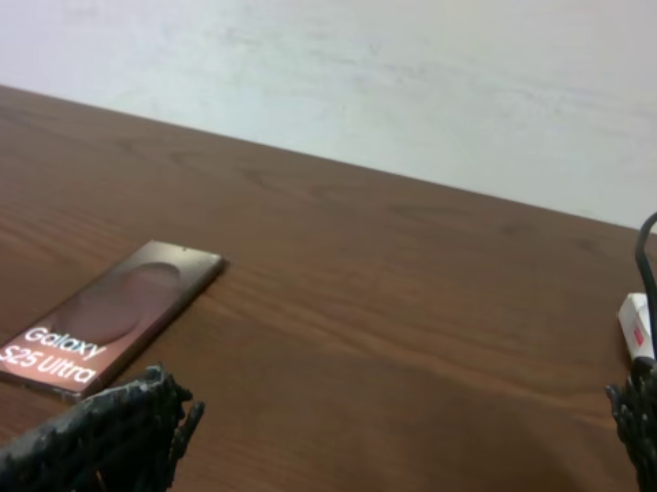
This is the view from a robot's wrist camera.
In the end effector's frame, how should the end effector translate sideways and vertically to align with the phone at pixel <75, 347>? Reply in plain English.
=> To line the gripper up with the phone at pixel <75, 347> in its own frame, it should move 0.202 m to the left and 0.107 m down.
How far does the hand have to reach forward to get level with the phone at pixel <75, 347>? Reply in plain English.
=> For the fingertips to be even with the phone at pixel <75, 347>, the arm must advance 0.155 m.
